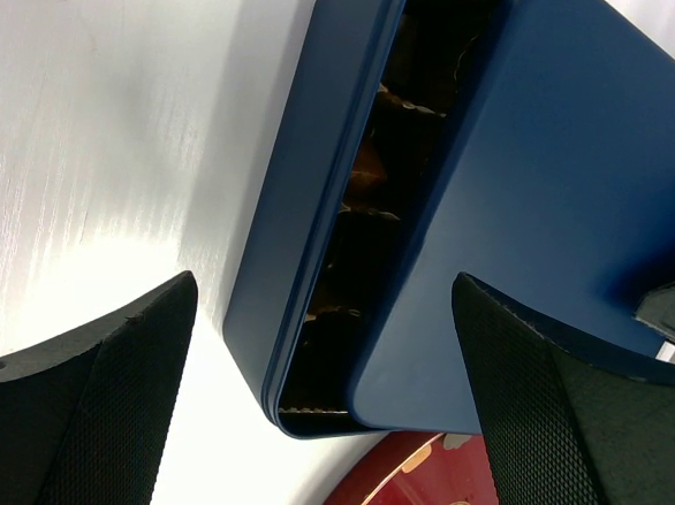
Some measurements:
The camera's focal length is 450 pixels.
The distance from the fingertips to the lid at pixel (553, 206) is 4 in.
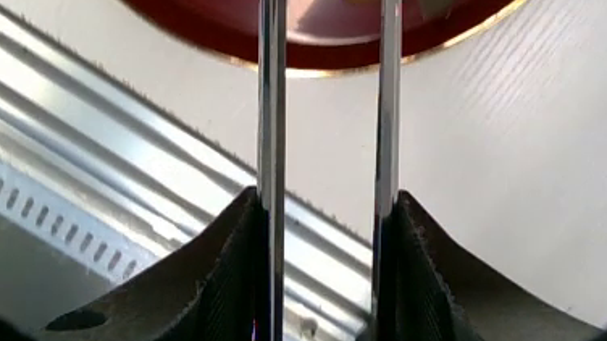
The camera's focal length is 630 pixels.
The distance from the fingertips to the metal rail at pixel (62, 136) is 12 in.
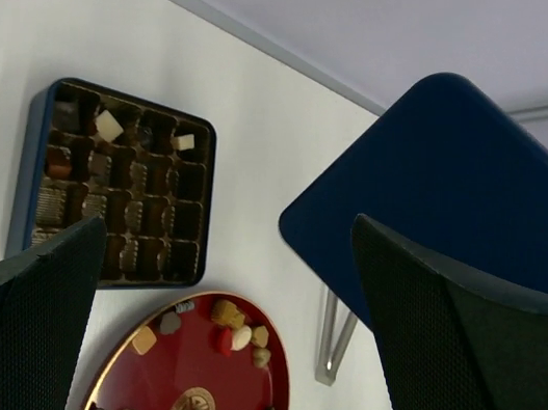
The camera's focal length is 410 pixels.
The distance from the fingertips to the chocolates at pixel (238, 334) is 16 in.
